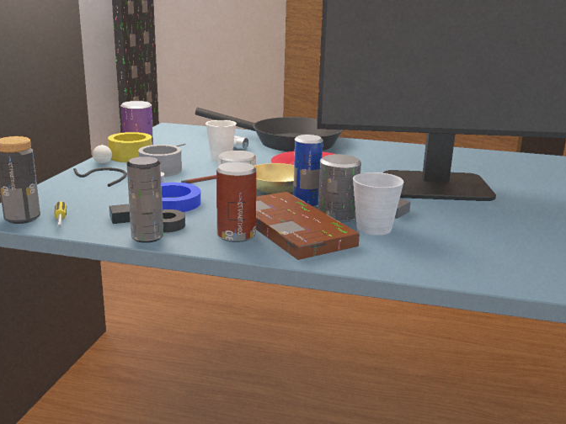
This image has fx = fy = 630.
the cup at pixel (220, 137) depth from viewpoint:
1.46 meters
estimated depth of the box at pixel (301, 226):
1.05 meters
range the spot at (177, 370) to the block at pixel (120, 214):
1.02 meters
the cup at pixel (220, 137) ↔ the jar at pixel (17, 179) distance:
0.51 meters
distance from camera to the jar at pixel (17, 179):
1.06 meters
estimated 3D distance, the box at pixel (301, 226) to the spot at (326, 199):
0.10 meters
